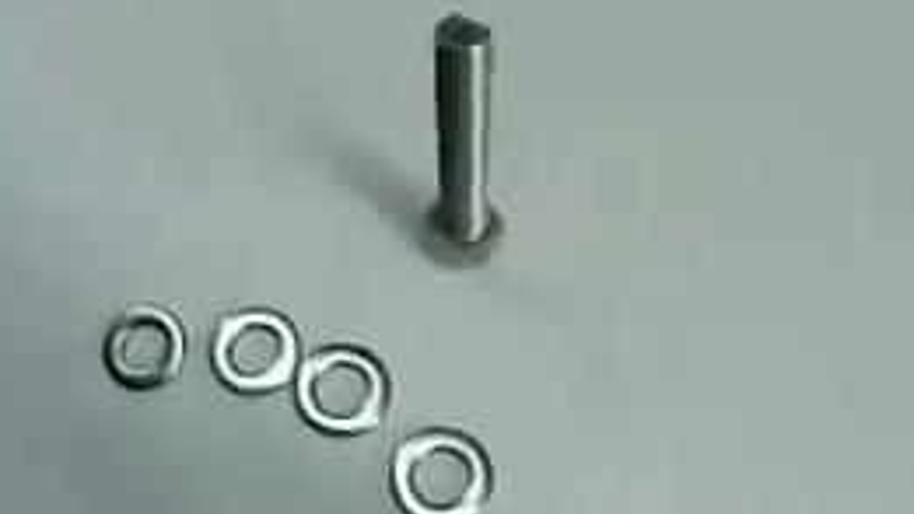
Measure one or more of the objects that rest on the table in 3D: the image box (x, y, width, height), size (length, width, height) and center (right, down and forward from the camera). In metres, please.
silver metal bolt: [427, 14, 77, 252], [0.015, 0.010, 0.059], [0.001, -0.018, 0.135] m

